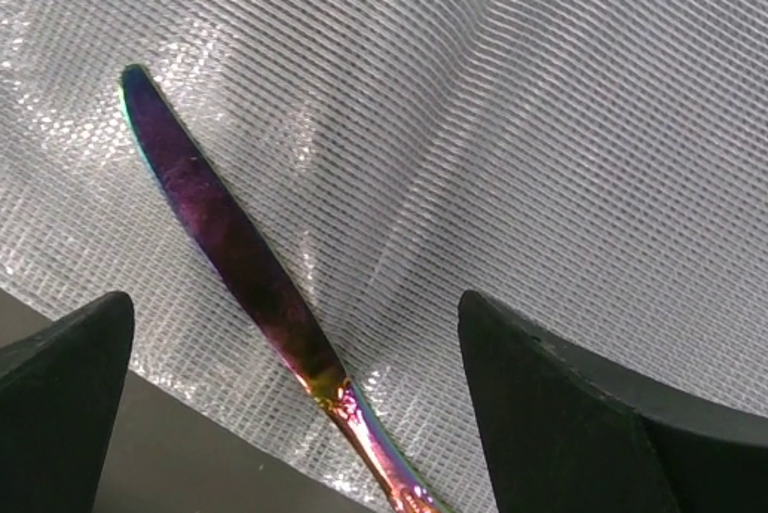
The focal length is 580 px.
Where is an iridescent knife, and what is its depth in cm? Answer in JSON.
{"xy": [205, 205], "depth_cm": 18.8}
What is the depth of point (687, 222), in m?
0.188
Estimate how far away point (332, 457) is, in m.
0.193
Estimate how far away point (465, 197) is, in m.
0.188
